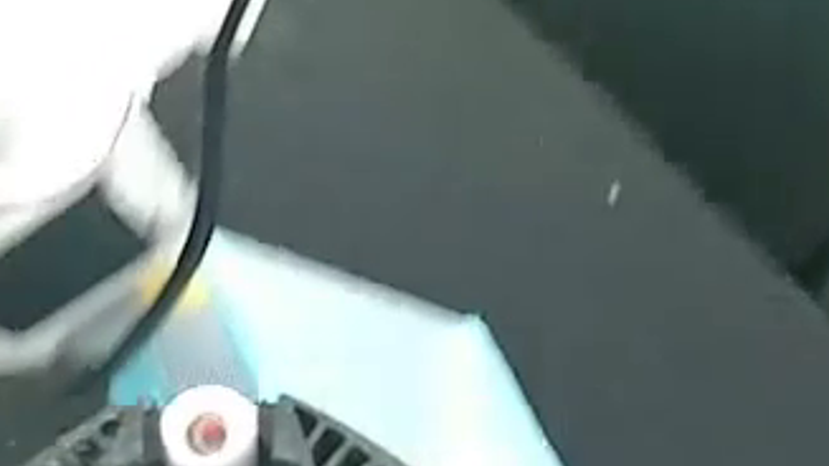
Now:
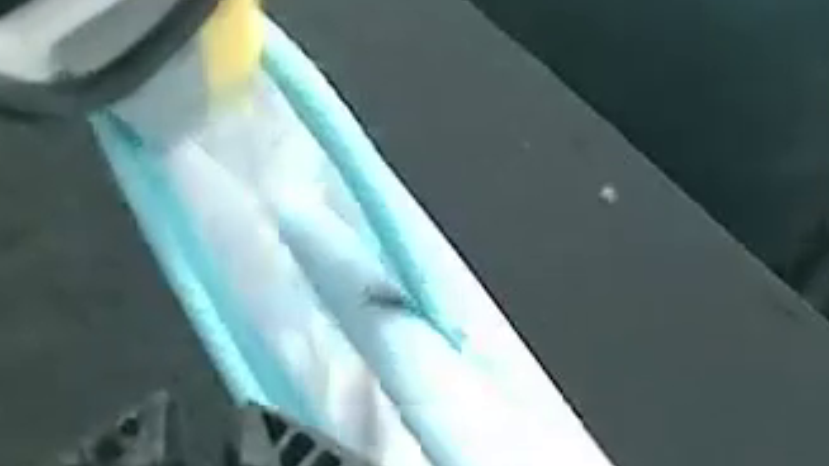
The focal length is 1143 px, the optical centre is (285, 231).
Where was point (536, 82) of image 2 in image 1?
[553, 66]
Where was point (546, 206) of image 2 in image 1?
[545, 196]
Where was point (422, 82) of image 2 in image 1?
[442, 76]
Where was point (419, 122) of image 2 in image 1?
[435, 119]
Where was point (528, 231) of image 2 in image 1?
[524, 224]
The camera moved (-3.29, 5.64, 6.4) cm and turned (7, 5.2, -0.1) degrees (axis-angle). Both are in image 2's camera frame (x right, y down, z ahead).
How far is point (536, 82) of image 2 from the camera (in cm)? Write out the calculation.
Match in image 1: (553, 66)
Lens distortion: small
Without the rotation = (553, 66) rotated by (-7, -5.2, 0.1) degrees = (444, 209)
Parallax in y = 209 - 82 = 127 px
Pixels from centre = 209 - 231 = -22 px
Depth = (focal length · move down - pixels from centre · move ahead) / parallax = (1143 · 5.64 - (-22) · 6.4) / 127 = (6446.52 - (-140.8)) / 127 = 6587.32 / 127 = 51.9 cm
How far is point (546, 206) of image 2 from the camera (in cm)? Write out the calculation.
Match in image 1: (545, 196)
Lens distortion: small
Without the rotation = (545, 196) rotated by (-7, -5.2, 0.1) degrees = (438, 336)
Parallax in y = 336 - 206 = 130 px
Pixels from centre = 336 - 231 = 105 px
Depth = (focal length · move down - pixels from centre · move ahead) / parallax = (1143 · 5.64 - 105 · 6.4) / 130 = (6446.52 - 672) / 130 = 5774.52 / 130 = 44.4 cm
